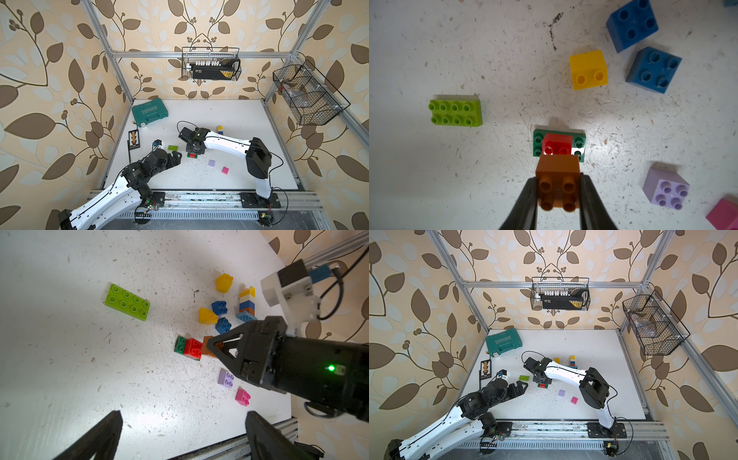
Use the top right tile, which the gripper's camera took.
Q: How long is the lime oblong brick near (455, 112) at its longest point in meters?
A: 0.066
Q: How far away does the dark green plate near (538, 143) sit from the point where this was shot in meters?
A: 0.158
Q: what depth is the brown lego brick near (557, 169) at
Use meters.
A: 0.087
